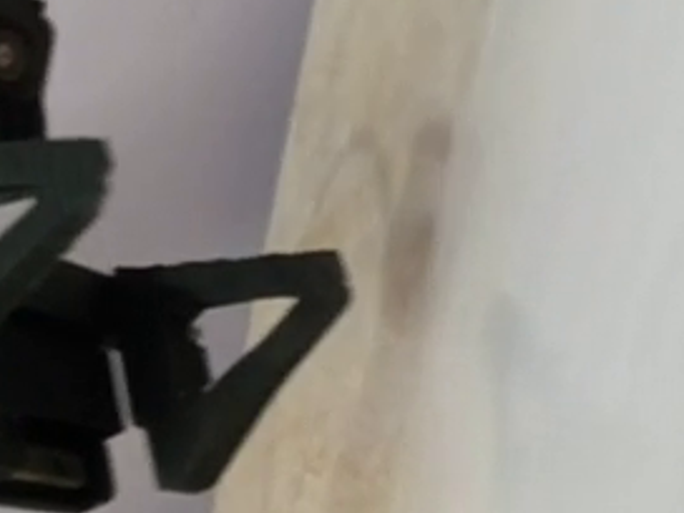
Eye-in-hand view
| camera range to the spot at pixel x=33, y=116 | 36.8 centimeters |
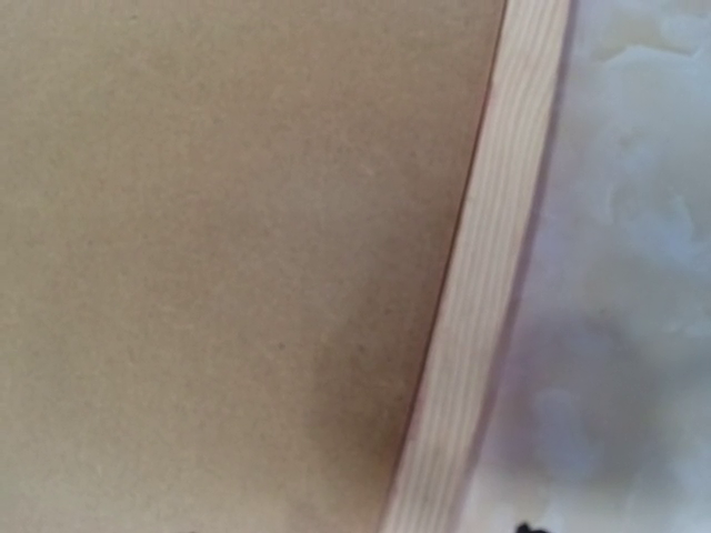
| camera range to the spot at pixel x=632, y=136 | 13.6 centimeters |
